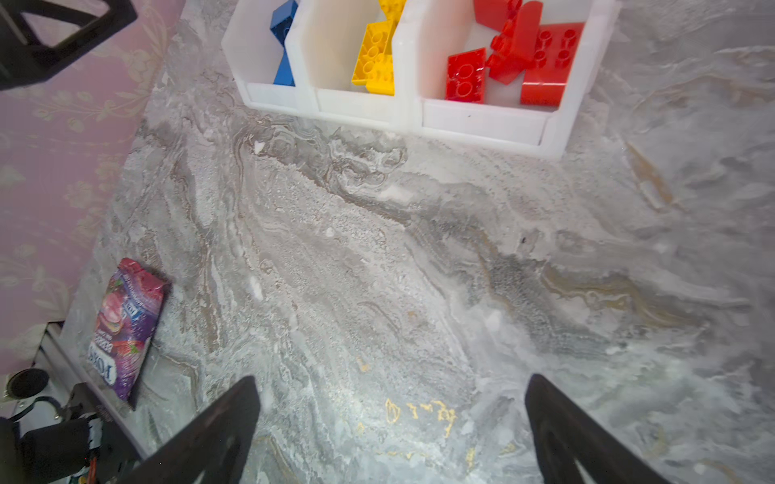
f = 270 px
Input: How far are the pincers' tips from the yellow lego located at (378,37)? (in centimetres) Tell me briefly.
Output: About 31.0 centimetres from the yellow lego located at (378,37).
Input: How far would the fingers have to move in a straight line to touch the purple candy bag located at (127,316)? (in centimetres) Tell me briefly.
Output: Distance is 44.5 centimetres.
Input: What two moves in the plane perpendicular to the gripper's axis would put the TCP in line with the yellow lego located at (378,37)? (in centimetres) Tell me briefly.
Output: Go 0.8 centimetres to the left and 13.3 centimetres up.
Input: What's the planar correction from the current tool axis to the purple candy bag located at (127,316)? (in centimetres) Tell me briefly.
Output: Go 34.8 centimetres to the left and 16.7 centimetres down.
